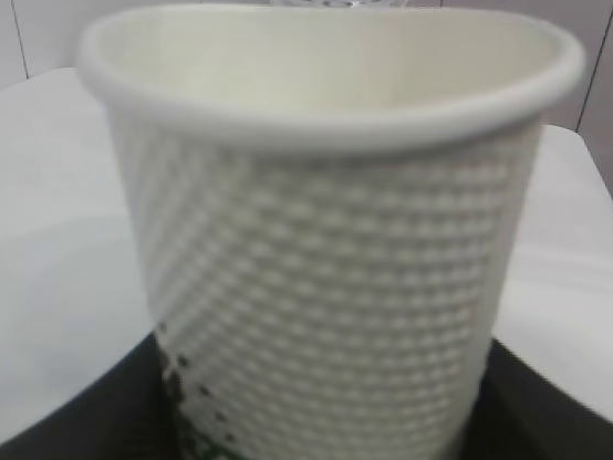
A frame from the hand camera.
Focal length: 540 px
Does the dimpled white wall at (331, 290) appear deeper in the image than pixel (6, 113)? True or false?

False

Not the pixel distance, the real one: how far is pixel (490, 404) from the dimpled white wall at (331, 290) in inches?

1.6 inches

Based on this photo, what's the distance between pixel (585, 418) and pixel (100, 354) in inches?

9.1 inches

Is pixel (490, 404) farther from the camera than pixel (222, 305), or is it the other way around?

Pixel (490, 404)

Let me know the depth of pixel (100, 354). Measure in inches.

10.3 inches

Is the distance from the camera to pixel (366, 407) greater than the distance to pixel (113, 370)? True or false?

False

